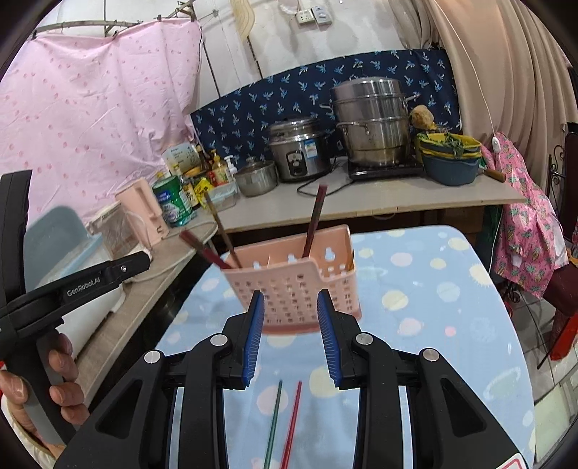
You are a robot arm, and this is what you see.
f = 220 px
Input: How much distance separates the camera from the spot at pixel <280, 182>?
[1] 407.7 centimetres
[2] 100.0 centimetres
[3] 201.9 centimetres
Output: [2] 100.0 centimetres
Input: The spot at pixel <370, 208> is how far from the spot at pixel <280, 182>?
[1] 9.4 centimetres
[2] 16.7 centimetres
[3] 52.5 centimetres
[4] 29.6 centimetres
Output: [3] 52.5 centimetres
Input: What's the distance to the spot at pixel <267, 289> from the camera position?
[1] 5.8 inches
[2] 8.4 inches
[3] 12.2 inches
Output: [3] 12.2 inches
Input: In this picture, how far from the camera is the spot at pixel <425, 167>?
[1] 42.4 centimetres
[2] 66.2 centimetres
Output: [2] 66.2 centimetres
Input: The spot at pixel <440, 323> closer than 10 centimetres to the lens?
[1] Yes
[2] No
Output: [2] No
